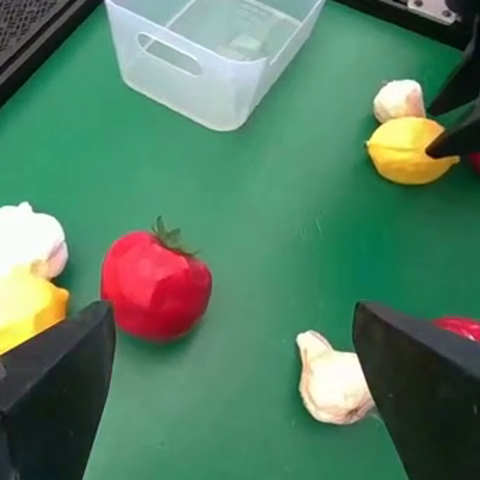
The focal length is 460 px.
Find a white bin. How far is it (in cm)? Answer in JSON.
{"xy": [208, 61], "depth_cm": 32.7}
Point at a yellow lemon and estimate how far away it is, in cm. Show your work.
Location: (397, 142)
Edge pixels: (394, 118), (427, 183)
Size in the image = √((427 − 394)² + (183 − 118)²) = 73 px
True size ≈ 5.9 cm
Depth = focal length × true size ÷ size in the image = 460 × 5.9 ÷ 73 = 37.2 cm
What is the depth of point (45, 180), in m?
0.357
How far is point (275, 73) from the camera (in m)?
0.393
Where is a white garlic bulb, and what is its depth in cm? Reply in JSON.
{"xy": [338, 402], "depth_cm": 26.1}
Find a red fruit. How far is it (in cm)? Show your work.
Location: (155, 278)
Edge pixels: (118, 239), (188, 329)
Size in the image = √((188 − 118)² + (329 − 239)²) = 114 px
True size ≈ 6.8 cm
Depth = focal length × true size ÷ size in the image = 460 × 6.8 ÷ 114 = 27.4 cm
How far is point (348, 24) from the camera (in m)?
0.475
